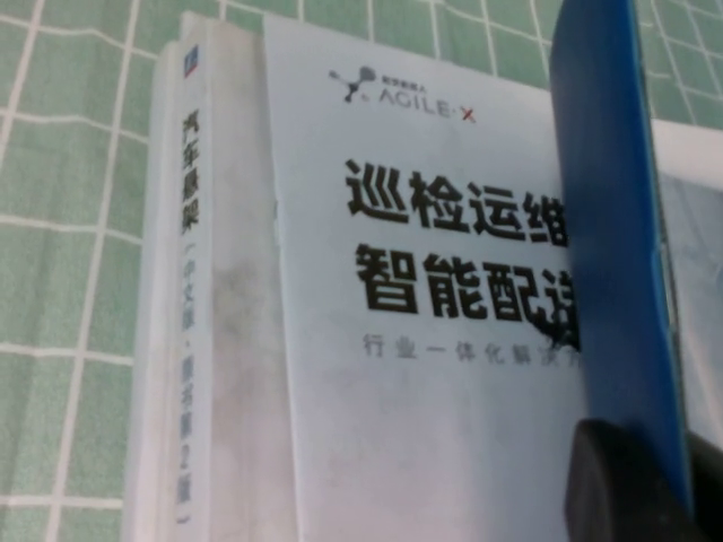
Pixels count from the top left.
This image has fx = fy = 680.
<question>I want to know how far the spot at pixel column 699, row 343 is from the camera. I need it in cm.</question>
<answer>20.8 cm.</answer>
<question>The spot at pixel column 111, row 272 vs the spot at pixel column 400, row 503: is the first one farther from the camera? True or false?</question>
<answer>True.</answer>
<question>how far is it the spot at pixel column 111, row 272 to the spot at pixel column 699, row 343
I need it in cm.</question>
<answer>20.1 cm.</answer>
